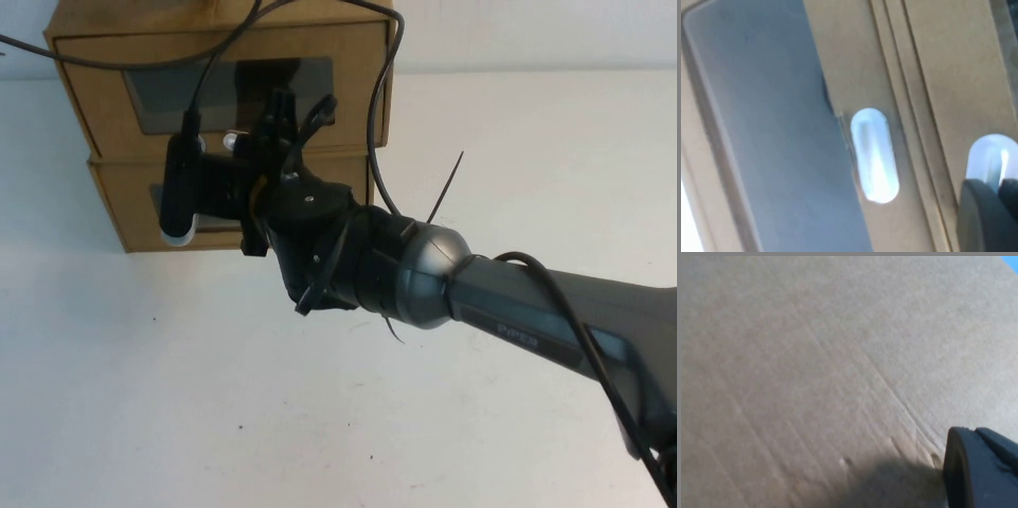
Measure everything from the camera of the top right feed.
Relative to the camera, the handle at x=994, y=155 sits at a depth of 12.8 cm.
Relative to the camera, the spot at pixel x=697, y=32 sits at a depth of 19.1 cm.
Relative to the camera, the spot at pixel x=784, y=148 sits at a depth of 18.2 cm.
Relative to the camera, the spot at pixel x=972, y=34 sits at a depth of 13.2 cm.
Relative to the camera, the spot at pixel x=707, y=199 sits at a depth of 20.2 cm.
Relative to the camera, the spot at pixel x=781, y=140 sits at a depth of 18.2 cm.
